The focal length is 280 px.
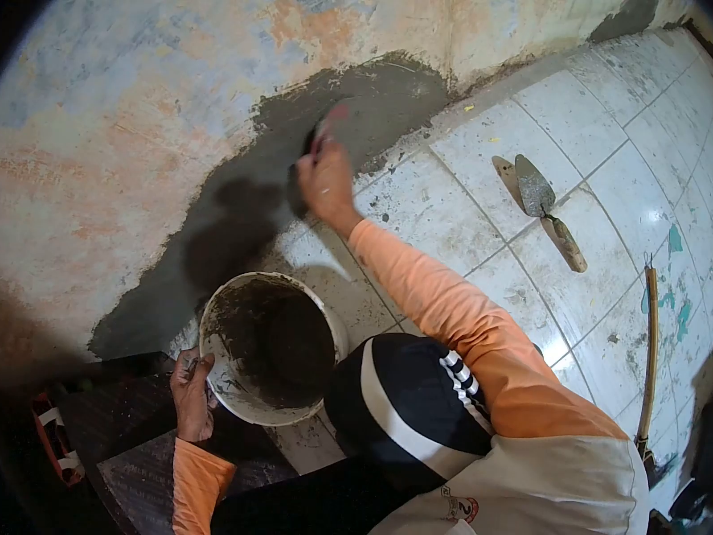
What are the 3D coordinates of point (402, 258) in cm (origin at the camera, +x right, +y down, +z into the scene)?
(5.7, -1.1, 34.1)

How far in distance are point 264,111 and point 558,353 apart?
734 mm

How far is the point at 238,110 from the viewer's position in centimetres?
30.2

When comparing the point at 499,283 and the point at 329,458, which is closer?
the point at 499,283

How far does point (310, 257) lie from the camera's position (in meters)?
0.65

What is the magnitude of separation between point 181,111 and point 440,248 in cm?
54.1

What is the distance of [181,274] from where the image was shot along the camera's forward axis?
576mm

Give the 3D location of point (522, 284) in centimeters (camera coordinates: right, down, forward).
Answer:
(36.3, 3.6, 52.6)

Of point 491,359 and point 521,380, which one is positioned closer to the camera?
point 521,380

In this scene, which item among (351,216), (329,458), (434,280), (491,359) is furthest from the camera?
(329,458)

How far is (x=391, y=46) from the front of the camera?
1.098 ft

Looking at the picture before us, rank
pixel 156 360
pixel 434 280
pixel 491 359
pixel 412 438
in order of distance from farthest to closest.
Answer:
pixel 156 360
pixel 434 280
pixel 491 359
pixel 412 438

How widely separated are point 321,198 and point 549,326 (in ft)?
1.80

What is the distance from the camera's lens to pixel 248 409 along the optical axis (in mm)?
387

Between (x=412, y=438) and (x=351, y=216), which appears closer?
(x=412, y=438)

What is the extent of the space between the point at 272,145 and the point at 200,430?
0.47 metres

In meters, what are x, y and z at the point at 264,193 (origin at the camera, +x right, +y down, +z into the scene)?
(-0.184, -0.146, 0.512)

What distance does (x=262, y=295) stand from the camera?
1.735ft

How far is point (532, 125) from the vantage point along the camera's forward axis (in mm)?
536

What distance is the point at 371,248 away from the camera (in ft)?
1.16

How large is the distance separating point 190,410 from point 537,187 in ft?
2.58

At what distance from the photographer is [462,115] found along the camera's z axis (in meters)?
0.59

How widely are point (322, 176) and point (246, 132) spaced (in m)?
0.14
